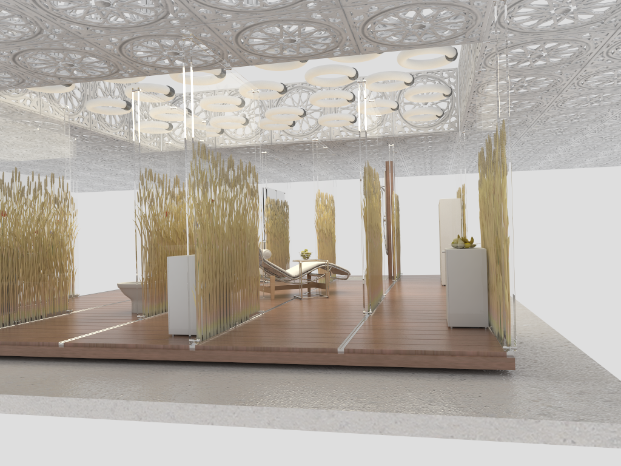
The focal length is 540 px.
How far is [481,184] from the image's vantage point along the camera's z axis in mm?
5353

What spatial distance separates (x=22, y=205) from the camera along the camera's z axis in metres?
5.97

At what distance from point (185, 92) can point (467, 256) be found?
289 cm

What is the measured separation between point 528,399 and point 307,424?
4.51ft

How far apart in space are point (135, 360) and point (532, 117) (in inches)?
293

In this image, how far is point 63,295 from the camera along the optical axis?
6.60 metres

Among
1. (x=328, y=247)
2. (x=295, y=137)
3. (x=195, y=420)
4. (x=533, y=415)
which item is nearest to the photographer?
(x=533, y=415)

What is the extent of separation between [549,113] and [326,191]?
158 inches

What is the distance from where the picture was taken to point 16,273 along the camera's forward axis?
586 cm

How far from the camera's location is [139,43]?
5.21m

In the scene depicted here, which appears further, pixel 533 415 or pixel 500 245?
pixel 500 245

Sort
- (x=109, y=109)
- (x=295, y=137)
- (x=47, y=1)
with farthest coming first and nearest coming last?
(x=295, y=137), (x=109, y=109), (x=47, y=1)

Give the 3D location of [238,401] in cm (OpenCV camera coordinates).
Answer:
(-46, 108, 344)

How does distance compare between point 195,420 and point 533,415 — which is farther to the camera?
point 195,420

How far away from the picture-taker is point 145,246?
6092mm

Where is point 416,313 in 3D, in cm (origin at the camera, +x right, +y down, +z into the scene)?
(118, 89, 598)

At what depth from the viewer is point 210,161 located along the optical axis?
484 cm

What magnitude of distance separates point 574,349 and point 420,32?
3.40 m

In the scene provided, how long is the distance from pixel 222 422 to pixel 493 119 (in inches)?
117

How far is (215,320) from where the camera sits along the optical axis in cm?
485

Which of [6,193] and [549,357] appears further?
[6,193]

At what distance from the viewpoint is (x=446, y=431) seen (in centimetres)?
307

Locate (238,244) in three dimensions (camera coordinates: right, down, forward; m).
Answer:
(-0.73, 0.11, 5.47)
